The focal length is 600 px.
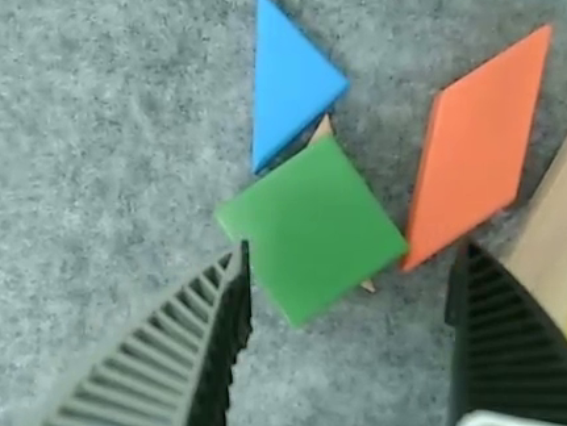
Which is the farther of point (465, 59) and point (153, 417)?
point (465, 59)

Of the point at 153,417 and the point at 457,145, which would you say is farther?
the point at 457,145

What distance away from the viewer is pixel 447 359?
0.15 meters

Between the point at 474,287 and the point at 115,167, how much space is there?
0.09 m

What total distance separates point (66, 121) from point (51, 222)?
0.082ft

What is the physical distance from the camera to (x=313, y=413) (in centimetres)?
15.2

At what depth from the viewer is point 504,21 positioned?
0.15m

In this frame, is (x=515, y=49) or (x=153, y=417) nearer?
(x=153, y=417)

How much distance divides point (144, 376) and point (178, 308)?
0.051ft

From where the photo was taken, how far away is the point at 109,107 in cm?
14.6

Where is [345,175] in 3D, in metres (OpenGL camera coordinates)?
(0.014, 0.008, -0.133)

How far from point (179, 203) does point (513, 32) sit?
0.308ft

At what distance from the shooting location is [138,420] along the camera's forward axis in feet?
0.28

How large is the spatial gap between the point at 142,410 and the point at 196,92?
83 millimetres

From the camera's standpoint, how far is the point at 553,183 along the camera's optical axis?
146 millimetres

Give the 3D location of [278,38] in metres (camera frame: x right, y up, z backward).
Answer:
(-0.001, 0.041, -0.137)

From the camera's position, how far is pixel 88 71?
0.14m

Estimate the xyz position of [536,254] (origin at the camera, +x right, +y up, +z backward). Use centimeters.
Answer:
(6.2, -1.0, -14.7)

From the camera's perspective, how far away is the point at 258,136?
13.9 cm

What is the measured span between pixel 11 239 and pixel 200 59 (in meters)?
0.06

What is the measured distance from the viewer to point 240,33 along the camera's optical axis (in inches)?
5.71
